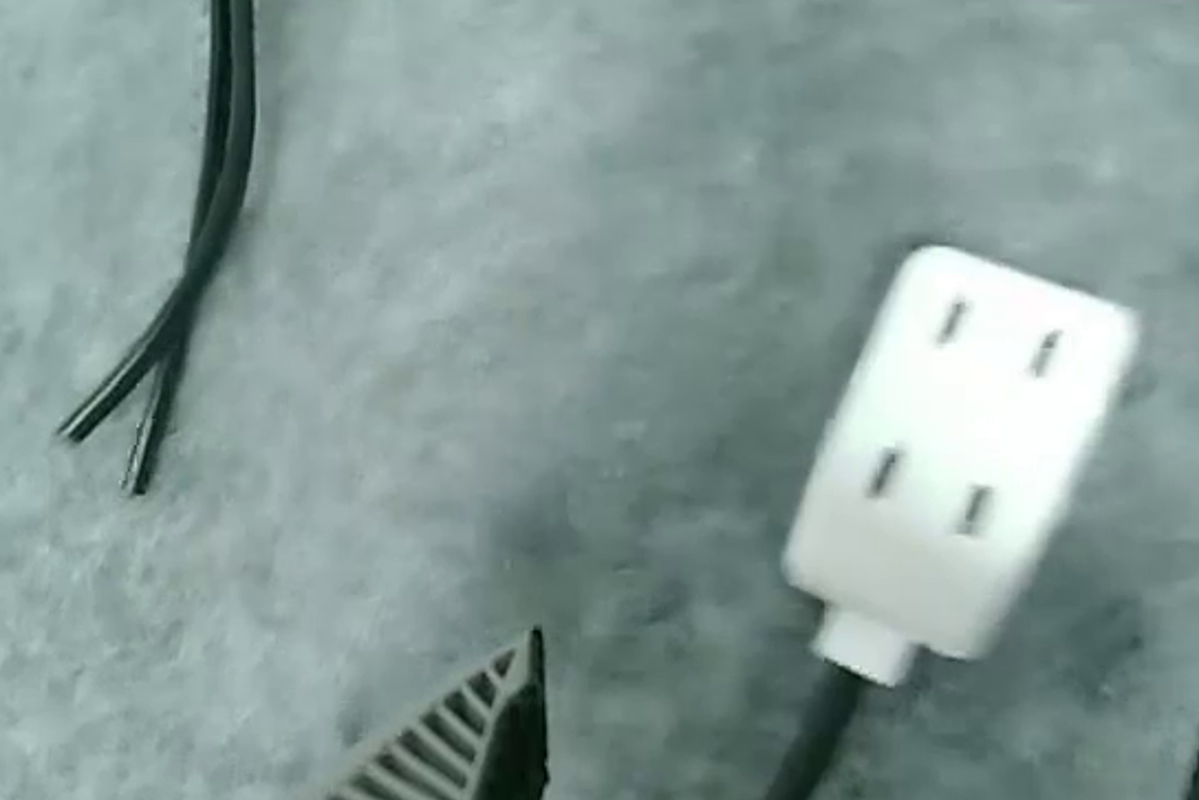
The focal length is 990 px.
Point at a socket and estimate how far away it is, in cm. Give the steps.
Location: (957, 457)
Edges: (854, 674), (1032, 275)
Size in pixels = √((1032 − 854)² + (674 − 275)²) = 437 px
Actual size ≈ 5.7 cm
Distance = focal length × actual size ÷ size in pixels = 990 × 5.7 ÷ 437 = 12.9 cm
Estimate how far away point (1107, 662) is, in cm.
13.9
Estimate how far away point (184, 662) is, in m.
0.176
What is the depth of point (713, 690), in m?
0.152
